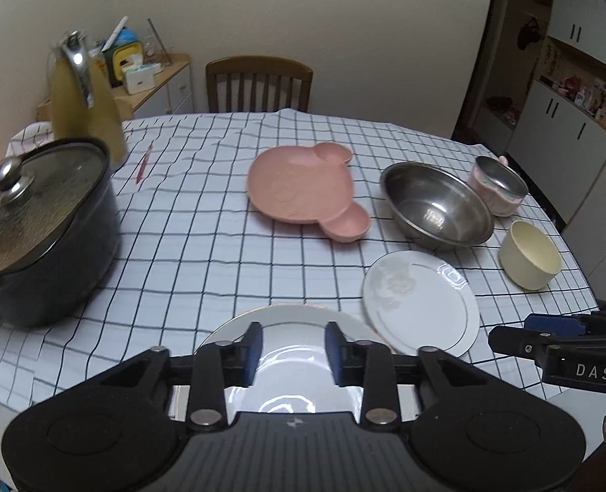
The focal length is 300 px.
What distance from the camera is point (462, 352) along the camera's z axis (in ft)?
0.935

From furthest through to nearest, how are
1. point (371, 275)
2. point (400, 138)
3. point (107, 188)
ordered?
point (400, 138) → point (371, 275) → point (107, 188)

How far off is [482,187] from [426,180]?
0.104m

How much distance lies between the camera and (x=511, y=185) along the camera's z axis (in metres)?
0.485

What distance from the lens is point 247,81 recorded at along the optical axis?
111.1cm

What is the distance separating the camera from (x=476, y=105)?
8.203ft

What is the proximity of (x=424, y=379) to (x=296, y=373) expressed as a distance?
200mm

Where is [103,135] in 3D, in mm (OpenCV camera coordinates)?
(-348, -198, 413)

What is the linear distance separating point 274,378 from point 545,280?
1.301 feet

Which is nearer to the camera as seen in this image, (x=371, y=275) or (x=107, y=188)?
(x=107, y=188)

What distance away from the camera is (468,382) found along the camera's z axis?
73 millimetres

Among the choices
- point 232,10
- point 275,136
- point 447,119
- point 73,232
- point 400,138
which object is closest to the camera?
point 73,232

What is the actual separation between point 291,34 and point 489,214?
1.044 metres

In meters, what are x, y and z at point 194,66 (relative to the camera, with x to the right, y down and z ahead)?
(-0.450, -0.763, 1.039)

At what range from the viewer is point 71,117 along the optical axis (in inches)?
13.51

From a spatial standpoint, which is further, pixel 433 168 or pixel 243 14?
pixel 243 14

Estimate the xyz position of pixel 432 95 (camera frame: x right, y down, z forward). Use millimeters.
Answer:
(613, -713, 1184)

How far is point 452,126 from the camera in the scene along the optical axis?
51.21 inches

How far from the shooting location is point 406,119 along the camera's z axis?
128.8 cm

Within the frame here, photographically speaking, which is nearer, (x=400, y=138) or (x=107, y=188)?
(x=107, y=188)

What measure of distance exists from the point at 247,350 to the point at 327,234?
0.932 feet

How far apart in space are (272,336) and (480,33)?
4.906 ft

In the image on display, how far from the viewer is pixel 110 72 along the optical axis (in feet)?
2.336
